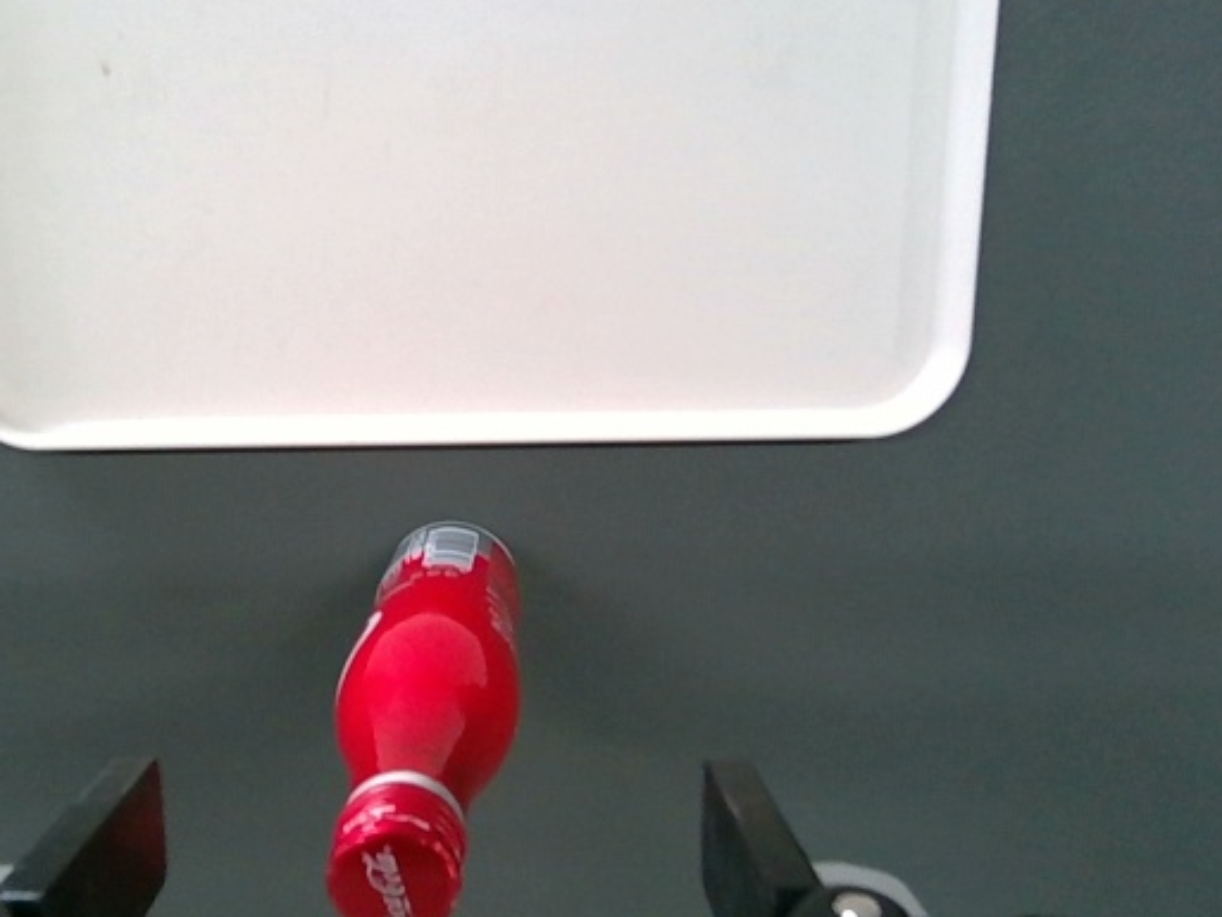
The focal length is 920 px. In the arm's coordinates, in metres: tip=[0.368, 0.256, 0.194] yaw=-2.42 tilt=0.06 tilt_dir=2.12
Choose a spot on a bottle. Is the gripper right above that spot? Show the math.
Bottle: pixel (429, 699)
Where the gripper would land: (462, 499)
Error right in the image ≈ -0.005 m
Error up in the image ≈ -0.024 m
Image right, in the arm's axes = (cos(yaw), sin(yaw)) = (cos(-2.42), sin(-2.42)) = (-0.751, -0.661)
Image up, in the arm's axes = (-sin(yaw), cos(yaw)) = (0.661, -0.751)
Move = error right × image right + error up × image up = -0.005 × (-0.751, -0.661) + (-0.024) × (0.661, -0.751) = (-0.012, 0.021) m
New position = tip + move = (0.368, 0.256) + (-0.012, 0.021) = (0.356, 0.277) m
Distance to move = √((-0.012)² + 0.021²) = 0.024 m
Lined up (within 0.02 m)? 0.024 ≥ 0.02, so no
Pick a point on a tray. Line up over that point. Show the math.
Tray: pixel (296, 167)
Where the gripper would land: (462, 499)
Error right in the image ≈ -0.058 m
Error up in the image ≈ 0.124 m
Image right, in the arm's axes = (cos(yaw), sin(yaw)) = (cos(-2.42), sin(-2.42)) = (-0.751, -0.661)
Image up, in the arm's axes = (-sin(yaw), cos(yaw)) = (0.661, -0.751)
Move = error right × image right + error up × image up = -0.058 × (-0.751, -0.661) + 0.124 × (0.661, -0.751) = (0.126, -0.055) m
New position = tip + move = (0.368, 0.256) + (0.126, -0.055) = (0.494, 0.201) m
Distance to move = √(0.126² + (-0.055)²) = 0.137 m
Lined up already (within 0.02 m)? 0.137 ≥ 0.02, so no
